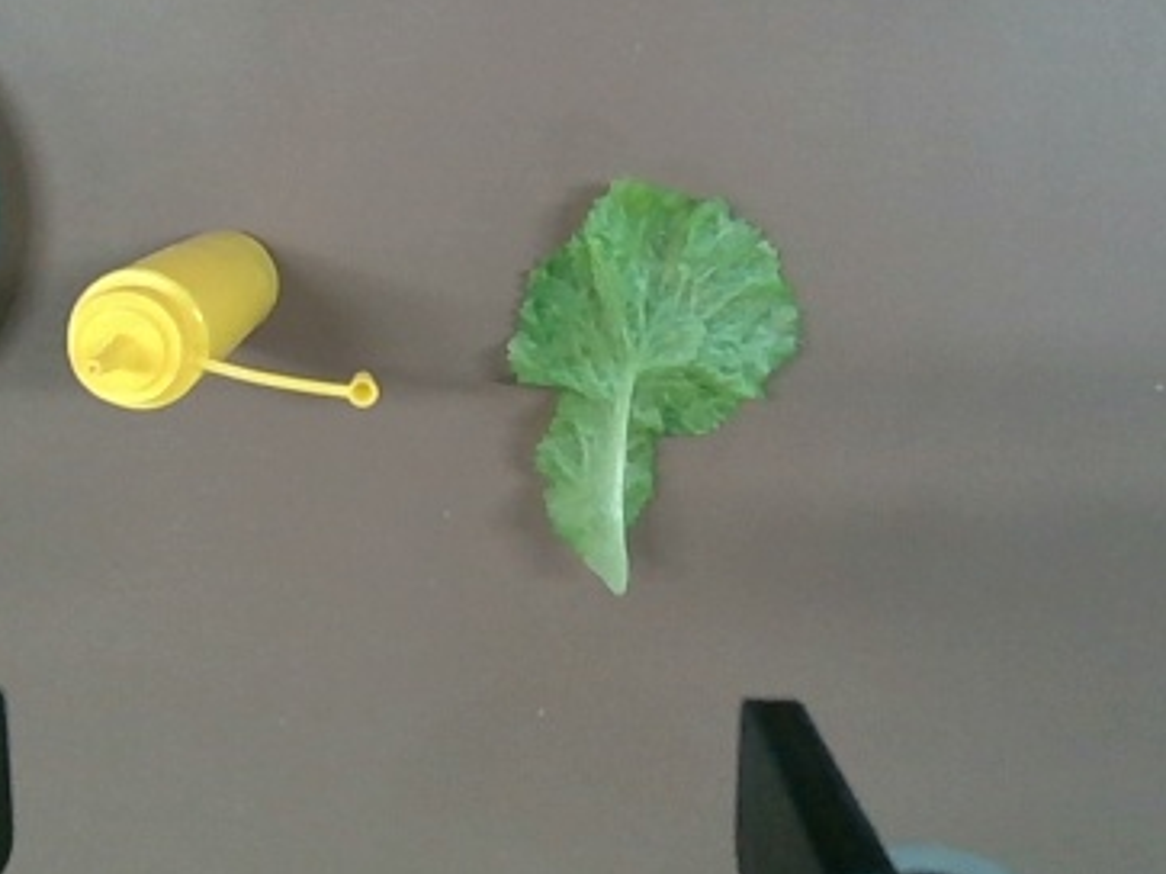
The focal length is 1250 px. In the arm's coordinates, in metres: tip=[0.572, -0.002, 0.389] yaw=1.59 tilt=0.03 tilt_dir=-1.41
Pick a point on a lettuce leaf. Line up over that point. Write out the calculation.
Lettuce leaf: at (663, 316)
Going straight down, the gripper lands at: (465, 303)
Gap right in the image ≈ 0.085 m
Gap up in the image ≈ -0.004 m
Image right, in the arm's axes = (cos(yaw), sin(yaw)) = (cos(1.59), sin(1.59)) = (-0.019, 1.000)
Image up, in the arm's axes = (-sin(yaw), cos(yaw)) = (-1.000, -0.019)
Move = gap right × image right + gap up × image up = 0.085 × (-0.019, 1.000) + (-0.004) × (-1.000, -0.019) = (0.002, 0.085) m
Target = tip + move = (0.572, -0.002) + (0.002, 0.085) = (0.574, 0.083) m
Length of the move = √(0.002² + 0.085²) = 0.085 m
Already lined up (within 0.02 m)? 0.085 ≥ 0.02, so no
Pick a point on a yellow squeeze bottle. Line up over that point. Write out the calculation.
Yellow squeeze bottle: at (162, 319)
Going straight down, the gripper lands at: (465, 303)
Gap right in the image ≈ -0.095 m
Gap up in the image ≈ 0.017 m
Image right, in the arm's axes = (cos(yaw), sin(yaw)) = (cos(1.59), sin(1.59)) = (-0.019, 1.000)
Image up, in the arm's axes = (-sin(yaw), cos(yaw)) = (-1.000, -0.019)
Move = gap right × image right + gap up × image up = -0.095 × (-0.019, 1.000) + 0.017 × (-1.000, -0.019) = (-0.015, -0.095) m
Target = tip + move = (0.572, -0.002) + (-0.015, -0.095) = (0.557, -0.097) m
Length of the move = √((-0.015)² + (-0.095)²) = 0.096 m
Already lined up (within 0.02 m)? 0.096 ≥ 0.02, so no
